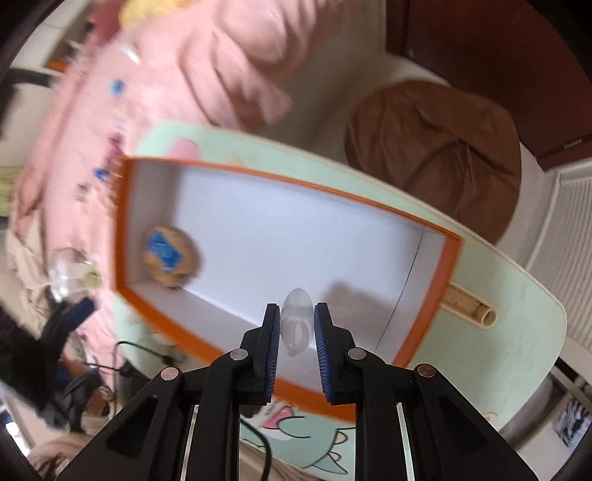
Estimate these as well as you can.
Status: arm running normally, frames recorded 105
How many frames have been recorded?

105 frames

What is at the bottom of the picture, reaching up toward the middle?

It is a black two-fingered gripper.

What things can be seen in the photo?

There is a white-lined box with orange edges, a round tan object with a blue label, a pale green table, a brown cushion, pink fabric and a black gripper.

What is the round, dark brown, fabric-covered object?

It looks like a round cushion or a padded stool seat.

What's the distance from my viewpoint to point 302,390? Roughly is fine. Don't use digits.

five inches

